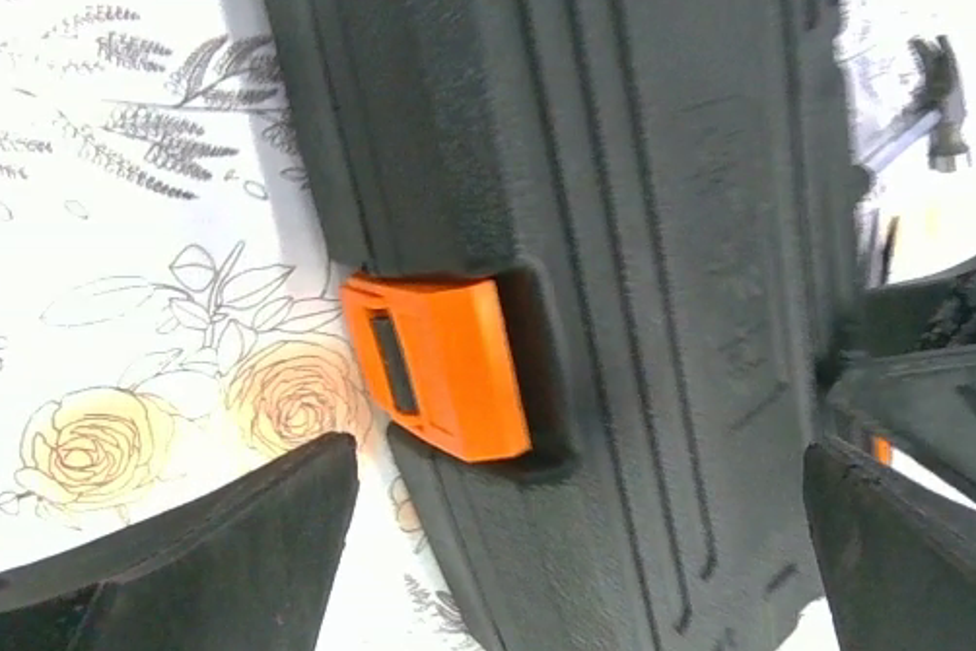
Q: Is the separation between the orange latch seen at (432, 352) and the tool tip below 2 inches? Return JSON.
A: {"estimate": true}
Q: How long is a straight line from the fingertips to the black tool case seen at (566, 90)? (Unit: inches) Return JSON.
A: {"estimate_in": 2.7}
